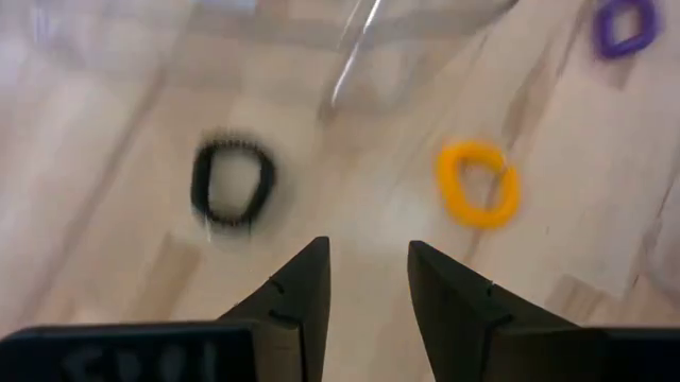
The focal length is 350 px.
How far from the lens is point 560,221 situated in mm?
214

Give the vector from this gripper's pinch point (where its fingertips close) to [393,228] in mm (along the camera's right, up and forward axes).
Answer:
(20, -1, 95)

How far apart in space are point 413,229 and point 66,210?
199 millimetres

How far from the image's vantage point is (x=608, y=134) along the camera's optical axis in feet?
0.73

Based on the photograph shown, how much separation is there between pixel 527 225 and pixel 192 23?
24.1 cm

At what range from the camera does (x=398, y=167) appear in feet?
0.69

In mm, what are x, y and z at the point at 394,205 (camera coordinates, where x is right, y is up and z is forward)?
(31, -6, 207)

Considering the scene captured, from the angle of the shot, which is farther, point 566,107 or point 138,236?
point 566,107

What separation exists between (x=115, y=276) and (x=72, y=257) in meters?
0.03

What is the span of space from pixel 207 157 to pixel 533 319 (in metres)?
0.18

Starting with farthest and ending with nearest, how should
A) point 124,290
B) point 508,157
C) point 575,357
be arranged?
1. point 508,157
2. point 124,290
3. point 575,357

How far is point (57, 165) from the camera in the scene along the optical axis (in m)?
0.20

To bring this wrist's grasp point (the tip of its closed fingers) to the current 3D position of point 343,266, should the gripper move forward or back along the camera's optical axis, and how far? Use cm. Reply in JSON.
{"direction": "forward", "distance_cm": 9.0}

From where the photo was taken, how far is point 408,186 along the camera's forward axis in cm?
20.9

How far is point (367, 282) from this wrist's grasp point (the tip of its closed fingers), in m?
0.10

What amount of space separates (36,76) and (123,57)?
5.0cm

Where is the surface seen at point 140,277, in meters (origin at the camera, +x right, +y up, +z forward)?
(-0.113, -0.046, 0.191)

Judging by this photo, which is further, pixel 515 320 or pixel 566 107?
pixel 566 107

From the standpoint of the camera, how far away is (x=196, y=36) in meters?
0.21

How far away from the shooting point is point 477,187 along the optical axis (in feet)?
0.69

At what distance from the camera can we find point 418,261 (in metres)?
0.10

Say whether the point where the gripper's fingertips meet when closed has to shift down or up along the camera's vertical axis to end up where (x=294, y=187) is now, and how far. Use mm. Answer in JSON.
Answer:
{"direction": "up", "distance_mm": 23}

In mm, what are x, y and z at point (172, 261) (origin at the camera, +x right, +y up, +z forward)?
(-96, -38, 193)

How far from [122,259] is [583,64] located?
0.31 metres

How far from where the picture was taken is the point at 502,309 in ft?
0.21

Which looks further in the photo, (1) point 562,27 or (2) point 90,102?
(1) point 562,27

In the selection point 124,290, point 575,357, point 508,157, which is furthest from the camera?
point 508,157
